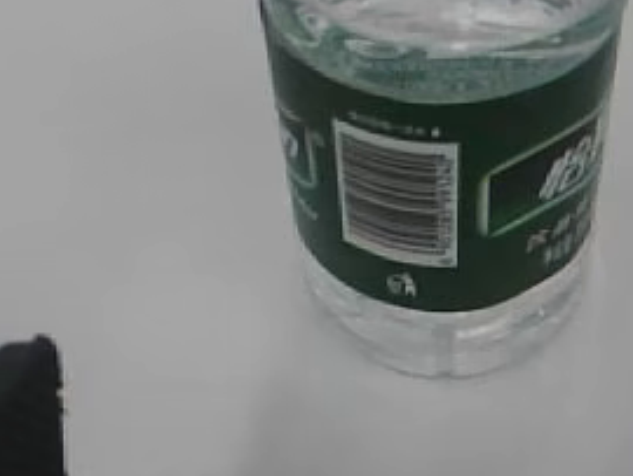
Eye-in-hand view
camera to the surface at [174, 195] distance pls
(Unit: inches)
Roughly 10.6 in
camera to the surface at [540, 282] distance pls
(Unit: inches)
Roughly 8.4 in
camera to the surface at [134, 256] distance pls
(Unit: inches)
Roughly 10.2 in
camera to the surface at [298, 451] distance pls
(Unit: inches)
Roughly 8.8 in
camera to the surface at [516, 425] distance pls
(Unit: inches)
Roughly 8.8 in
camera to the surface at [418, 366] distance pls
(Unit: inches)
Roughly 9.0 in
